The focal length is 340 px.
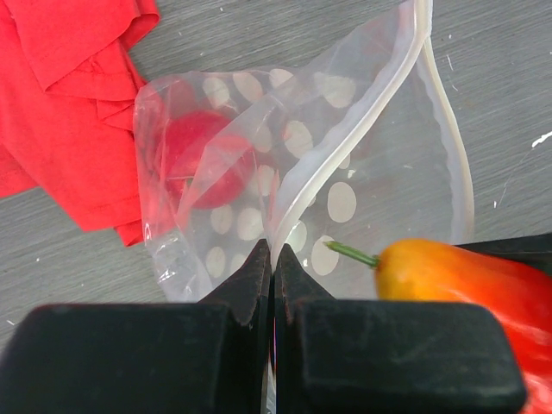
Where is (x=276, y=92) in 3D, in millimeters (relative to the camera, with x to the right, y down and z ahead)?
(0, -110, 322)

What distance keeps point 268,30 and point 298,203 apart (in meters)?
0.254

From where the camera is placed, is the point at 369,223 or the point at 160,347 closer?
the point at 160,347

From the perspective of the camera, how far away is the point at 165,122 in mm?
297

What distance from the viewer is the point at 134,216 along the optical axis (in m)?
0.307

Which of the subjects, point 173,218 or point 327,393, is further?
point 173,218

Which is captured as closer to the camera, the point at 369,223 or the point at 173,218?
the point at 173,218

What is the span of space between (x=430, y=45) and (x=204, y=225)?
0.941 ft

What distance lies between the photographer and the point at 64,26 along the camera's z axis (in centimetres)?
25.7

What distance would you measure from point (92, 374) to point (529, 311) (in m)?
0.122

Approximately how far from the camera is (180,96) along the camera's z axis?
30.0 centimetres

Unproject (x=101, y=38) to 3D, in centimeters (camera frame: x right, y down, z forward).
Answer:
(-14.1, -13.7, 27.0)

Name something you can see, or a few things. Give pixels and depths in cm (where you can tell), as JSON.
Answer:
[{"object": "round red fruit", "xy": [197, 156], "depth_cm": 30.1}, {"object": "bag", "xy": [345, 172], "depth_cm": 35.4}, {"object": "whitish zipper", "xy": [418, 52]}]

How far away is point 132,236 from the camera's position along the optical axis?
0.312 meters

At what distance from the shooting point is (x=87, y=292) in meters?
0.330

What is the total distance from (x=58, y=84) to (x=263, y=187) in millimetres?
187

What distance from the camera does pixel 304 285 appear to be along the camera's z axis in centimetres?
9.5

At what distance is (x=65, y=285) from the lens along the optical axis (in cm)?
32.5
